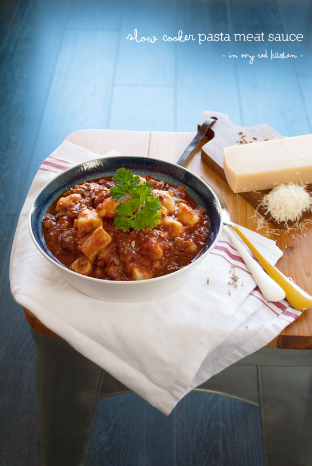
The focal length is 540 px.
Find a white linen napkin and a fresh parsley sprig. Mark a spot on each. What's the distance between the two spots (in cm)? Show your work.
White linen napkin: pixel (158, 324), depth ~ 53.6 cm
Fresh parsley sprig: pixel (136, 203), depth ~ 52.6 cm
Offset across the image ~ 12.2 cm
Depth offset = 53.6 - 52.6 = 1.0 cm
Distance = sqrt(offset across the image**2 + depth offset**2) = sqrt(12.2**2 + 1.0**2) = 12.2 cm
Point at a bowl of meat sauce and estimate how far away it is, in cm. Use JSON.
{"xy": [126, 227], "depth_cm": 53.2}
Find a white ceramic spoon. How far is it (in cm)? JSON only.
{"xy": [257, 271], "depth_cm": 57.3}
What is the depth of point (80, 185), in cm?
59.7
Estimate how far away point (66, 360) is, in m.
0.601
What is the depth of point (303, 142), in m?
0.698
